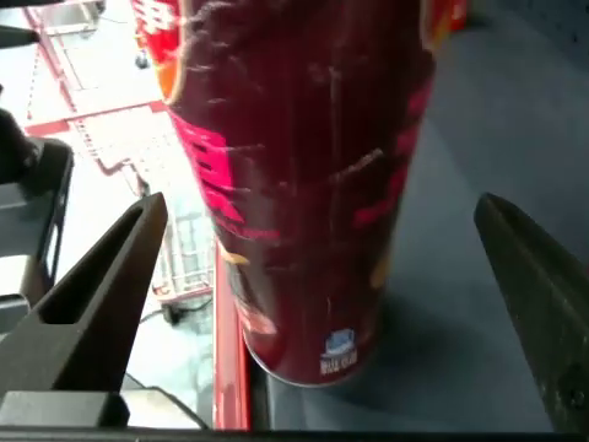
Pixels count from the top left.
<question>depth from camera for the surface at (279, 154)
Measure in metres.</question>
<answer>0.084 metres.</answer>
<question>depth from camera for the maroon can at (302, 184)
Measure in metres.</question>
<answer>0.091 metres.</answer>
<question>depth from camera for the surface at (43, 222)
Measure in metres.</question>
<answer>0.467 metres.</answer>
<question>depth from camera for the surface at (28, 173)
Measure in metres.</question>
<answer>0.501 metres.</answer>
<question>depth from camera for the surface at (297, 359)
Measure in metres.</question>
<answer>0.152 metres.</answer>
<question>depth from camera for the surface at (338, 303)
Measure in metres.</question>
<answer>0.128 metres.</answer>
